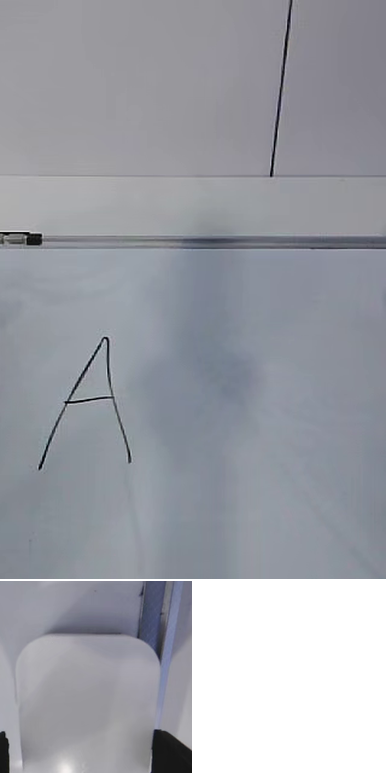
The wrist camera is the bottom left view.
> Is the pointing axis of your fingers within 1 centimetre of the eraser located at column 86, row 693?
No.
